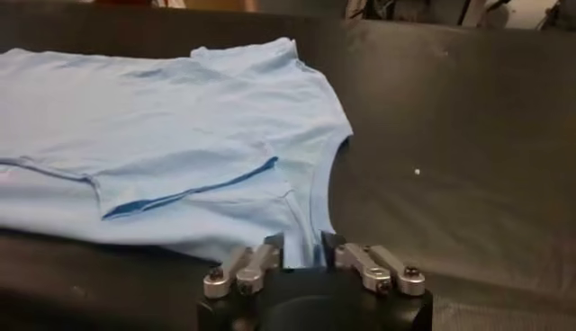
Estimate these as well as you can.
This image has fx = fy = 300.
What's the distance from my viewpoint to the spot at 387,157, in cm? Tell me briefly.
From the lens, the spot at 387,157 is about 32.7 centimeters away.

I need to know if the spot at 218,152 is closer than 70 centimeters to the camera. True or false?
true

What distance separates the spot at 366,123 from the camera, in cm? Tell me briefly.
Relative to the camera, the spot at 366,123 sits at a depth of 36.7 centimeters.

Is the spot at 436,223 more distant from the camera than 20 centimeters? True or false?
true

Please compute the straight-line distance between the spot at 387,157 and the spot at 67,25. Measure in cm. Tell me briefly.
Going straight from the spot at 387,157 to the spot at 67,25 covers 69.5 centimeters.

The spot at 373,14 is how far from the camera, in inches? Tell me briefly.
Relative to the camera, the spot at 373,14 sits at a depth of 84.3 inches.

